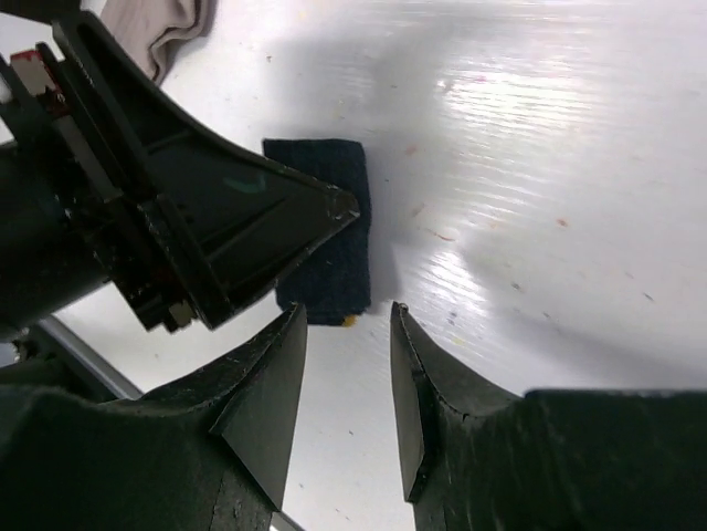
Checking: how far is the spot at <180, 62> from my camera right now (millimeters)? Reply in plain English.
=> Around 284 millimetres.
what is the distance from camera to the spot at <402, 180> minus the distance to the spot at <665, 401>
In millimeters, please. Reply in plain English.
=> 171 millimetres farther.
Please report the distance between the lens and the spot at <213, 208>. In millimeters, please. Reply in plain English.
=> Maybe 155 millimetres.
